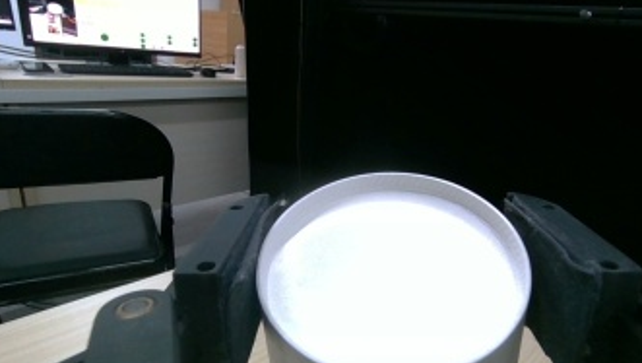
Query: Depth to the spot at pixel <247, 26>, please. Give it in inches. Just the number.
Result: 53.6
Query: Distance of the top cup located at <392, 286> from the lens? Give it in inches. Just the number.
Result: 3.2
Query: How far is the spot at pixel <404, 344> from me, looking through this camera? Give it in inches. Just the number.
Result: 2.8
Query: Can you tell me whether the spot at pixel <119, 154> or the spot at pixel <266, 113> is closer to the camera?
Result: spot at pixel <119, 154>
Query: The spot at pixel <435, 299> from the top cup located at <392, 286>, distance? Give it in inches. Just the number.
Result: 0.3
